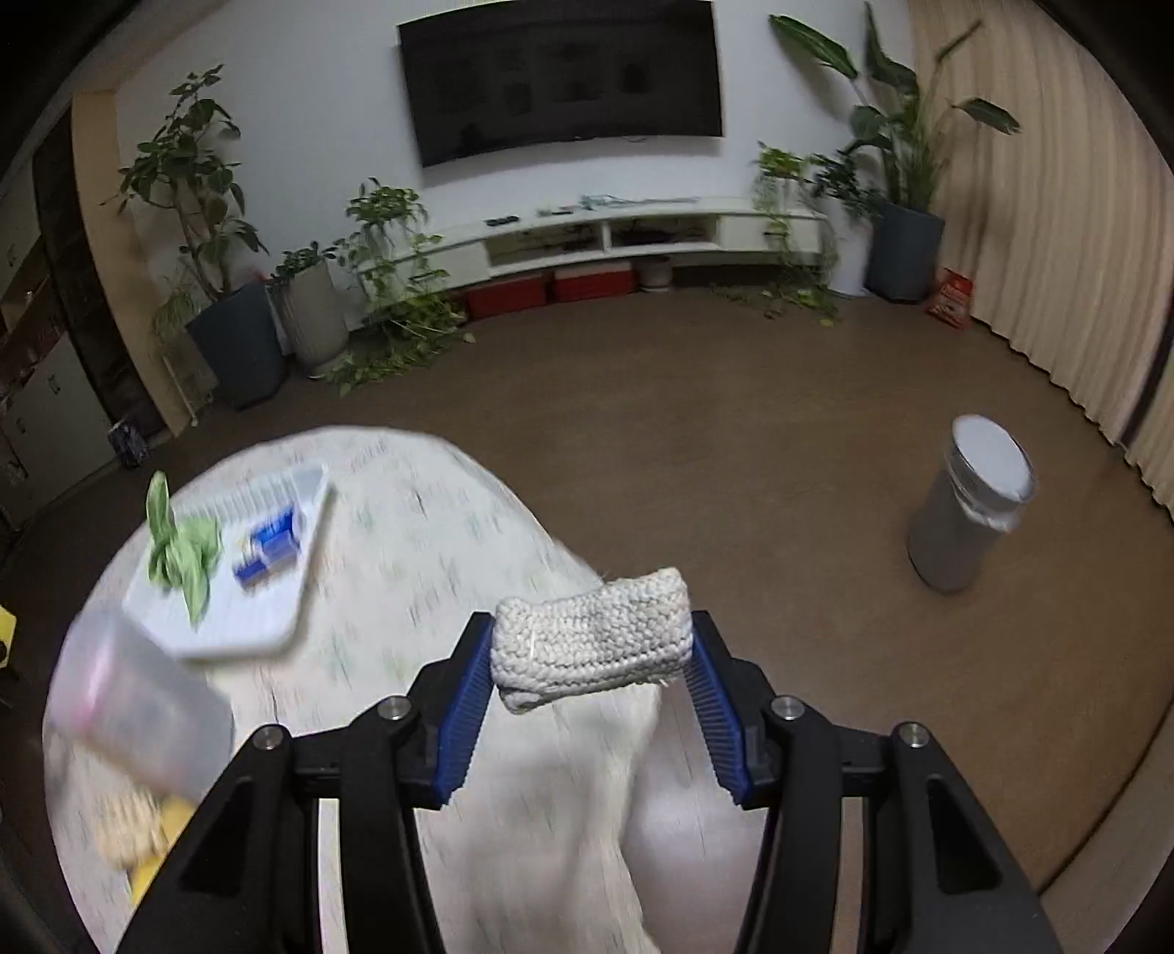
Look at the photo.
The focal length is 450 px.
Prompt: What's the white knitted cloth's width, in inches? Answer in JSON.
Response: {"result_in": 1}

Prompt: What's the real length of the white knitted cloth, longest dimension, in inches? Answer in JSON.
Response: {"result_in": 2}

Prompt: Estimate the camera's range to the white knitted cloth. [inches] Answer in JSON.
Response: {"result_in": 4}

